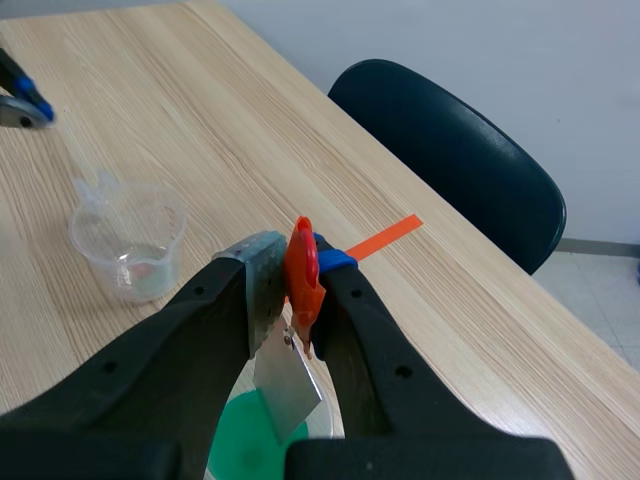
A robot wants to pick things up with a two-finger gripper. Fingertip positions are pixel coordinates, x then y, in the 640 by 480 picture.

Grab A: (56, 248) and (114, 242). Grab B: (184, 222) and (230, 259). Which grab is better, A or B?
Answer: A

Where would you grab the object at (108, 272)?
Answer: [[114, 171], [137, 230]]

